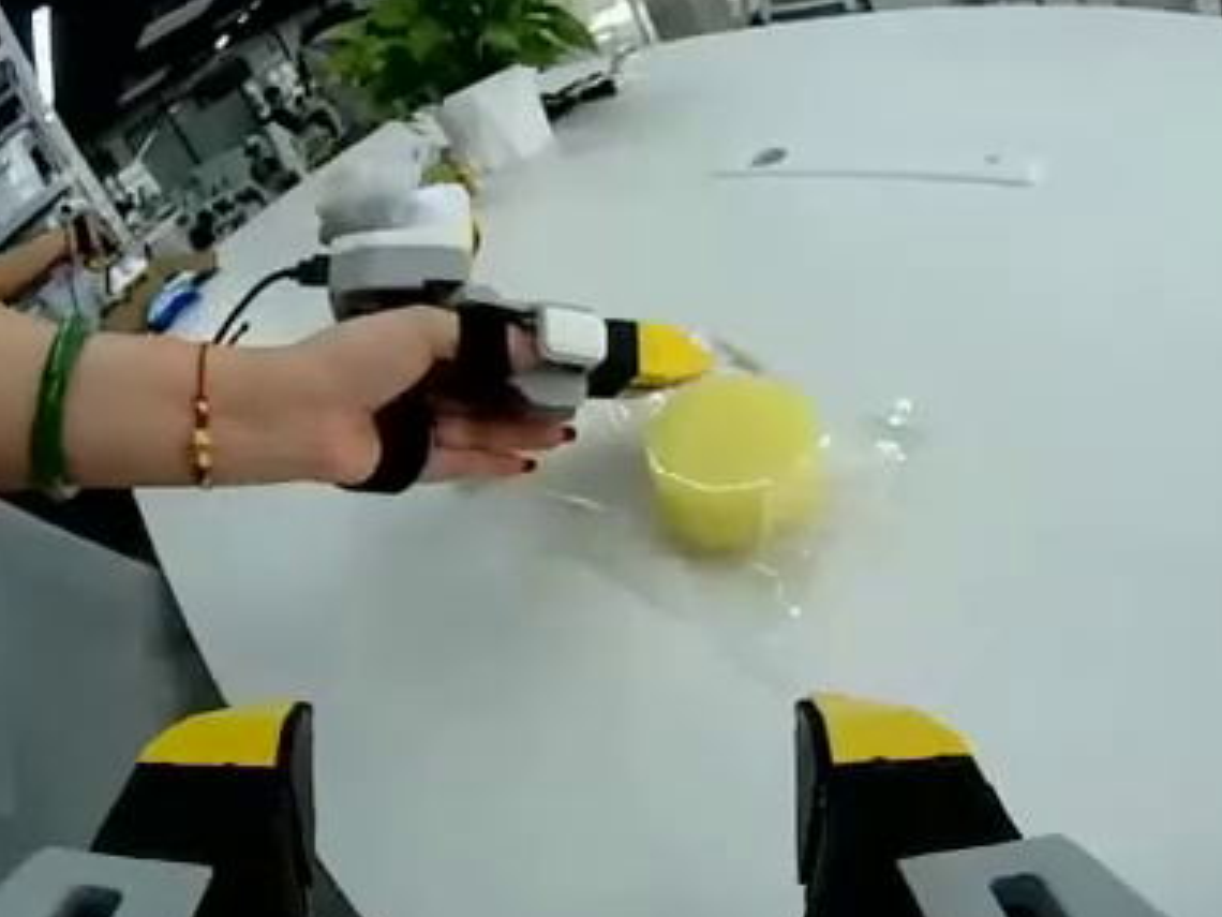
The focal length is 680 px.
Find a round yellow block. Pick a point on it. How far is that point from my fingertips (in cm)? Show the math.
Where the fingertips would meet: pixel (608, 687), depth ≈ 12.8 cm
Round yellow block: pixel (734, 458), depth ≈ 26.9 cm
Forward = object depth - fingertip depth = 26.9 - 12.8 = 14.1 cm
Right of the fingertips ≈ 6.3 cm
Down from the fingertips ≈ -3.6 cm
Distance = √(forward² + right² + down²) = √(14.1² + 6.3² + (-3.6)²) = 15.9 cm
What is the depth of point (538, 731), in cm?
25.3
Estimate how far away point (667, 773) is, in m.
0.22
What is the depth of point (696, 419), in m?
0.29
